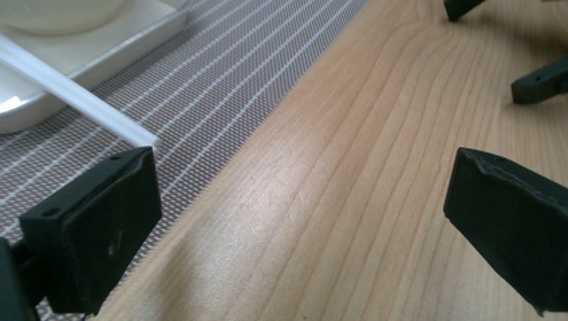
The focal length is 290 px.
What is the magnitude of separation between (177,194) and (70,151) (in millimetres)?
57

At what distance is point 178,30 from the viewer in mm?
188

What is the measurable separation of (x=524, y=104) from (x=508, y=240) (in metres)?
0.164

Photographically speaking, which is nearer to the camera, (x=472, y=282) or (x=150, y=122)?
(x=472, y=282)

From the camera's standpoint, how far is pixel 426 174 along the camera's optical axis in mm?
148

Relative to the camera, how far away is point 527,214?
0.064m

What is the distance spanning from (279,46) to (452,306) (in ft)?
0.565

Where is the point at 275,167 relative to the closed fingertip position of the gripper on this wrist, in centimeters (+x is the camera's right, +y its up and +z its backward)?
(-1.4, -0.2, -3.0)

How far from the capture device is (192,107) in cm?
15.8

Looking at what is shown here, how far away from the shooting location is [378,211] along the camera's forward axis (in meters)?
0.134

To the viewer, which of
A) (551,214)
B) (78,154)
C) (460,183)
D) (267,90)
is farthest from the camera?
(267,90)

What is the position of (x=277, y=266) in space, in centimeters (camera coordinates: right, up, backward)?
(-0.2, -4.2, -11.6)

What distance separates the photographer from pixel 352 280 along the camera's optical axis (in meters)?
0.116

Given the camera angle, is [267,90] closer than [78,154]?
No

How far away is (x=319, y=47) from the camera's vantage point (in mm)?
199

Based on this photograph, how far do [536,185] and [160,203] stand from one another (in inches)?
3.80

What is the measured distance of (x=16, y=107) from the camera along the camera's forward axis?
12.3cm

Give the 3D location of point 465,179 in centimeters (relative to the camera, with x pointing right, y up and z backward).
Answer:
(5.0, -0.5, -7.9)

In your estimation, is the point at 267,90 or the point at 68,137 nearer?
the point at 68,137

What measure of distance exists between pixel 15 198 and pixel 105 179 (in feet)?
0.297

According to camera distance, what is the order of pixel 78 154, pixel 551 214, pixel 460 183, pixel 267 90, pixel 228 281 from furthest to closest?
pixel 267 90
pixel 78 154
pixel 228 281
pixel 460 183
pixel 551 214

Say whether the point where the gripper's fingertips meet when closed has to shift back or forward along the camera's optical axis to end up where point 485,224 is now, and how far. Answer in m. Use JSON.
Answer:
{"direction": "back", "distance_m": 0.037}

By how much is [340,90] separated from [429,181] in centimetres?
7.3

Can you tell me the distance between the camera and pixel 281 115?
0.161 meters

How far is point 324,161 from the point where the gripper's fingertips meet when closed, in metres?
0.037

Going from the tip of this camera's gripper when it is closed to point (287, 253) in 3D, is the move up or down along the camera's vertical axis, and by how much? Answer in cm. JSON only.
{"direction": "down", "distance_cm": 3.6}

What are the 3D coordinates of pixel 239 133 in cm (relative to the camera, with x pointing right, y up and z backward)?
(-2.3, 1.4, -15.1)
